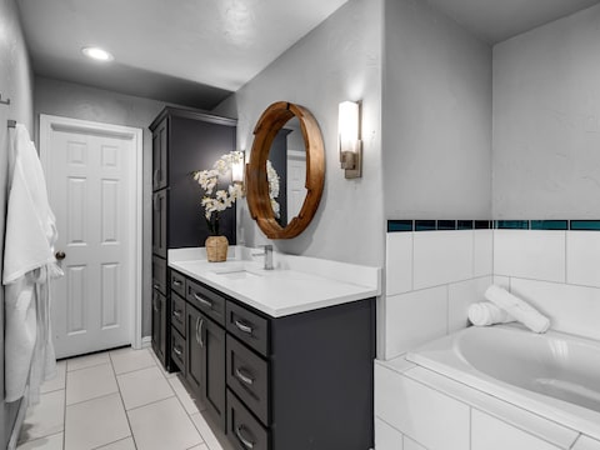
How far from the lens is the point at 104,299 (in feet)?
10.8

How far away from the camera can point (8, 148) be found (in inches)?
67.6

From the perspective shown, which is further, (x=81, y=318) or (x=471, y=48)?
(x=81, y=318)

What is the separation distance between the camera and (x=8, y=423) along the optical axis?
5.72ft

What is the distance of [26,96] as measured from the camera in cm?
241

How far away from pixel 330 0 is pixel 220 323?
5.82 ft

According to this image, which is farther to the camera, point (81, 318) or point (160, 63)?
point (81, 318)

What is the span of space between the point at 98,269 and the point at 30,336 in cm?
169

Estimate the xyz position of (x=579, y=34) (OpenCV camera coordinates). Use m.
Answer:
(1.54, -1.05, 1.77)

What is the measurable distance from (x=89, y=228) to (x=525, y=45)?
143 inches

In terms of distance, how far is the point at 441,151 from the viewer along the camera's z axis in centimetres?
189

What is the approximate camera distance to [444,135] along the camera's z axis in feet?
6.25

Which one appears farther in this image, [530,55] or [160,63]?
[160,63]

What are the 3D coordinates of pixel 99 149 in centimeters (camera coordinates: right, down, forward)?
(-178, -67, 322)

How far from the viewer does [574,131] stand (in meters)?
1.80

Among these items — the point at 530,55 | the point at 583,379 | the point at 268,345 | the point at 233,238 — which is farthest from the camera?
the point at 233,238

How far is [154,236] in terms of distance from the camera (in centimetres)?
320

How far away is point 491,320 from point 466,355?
0.37m

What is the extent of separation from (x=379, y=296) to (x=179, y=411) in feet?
4.89

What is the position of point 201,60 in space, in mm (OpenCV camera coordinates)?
(-700, -1190, 2551)

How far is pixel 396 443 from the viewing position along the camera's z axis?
1.54 m

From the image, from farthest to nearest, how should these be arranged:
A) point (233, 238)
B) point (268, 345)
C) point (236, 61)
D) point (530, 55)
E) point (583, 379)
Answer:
point (233, 238), point (236, 61), point (530, 55), point (583, 379), point (268, 345)

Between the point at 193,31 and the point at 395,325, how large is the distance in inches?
82.1
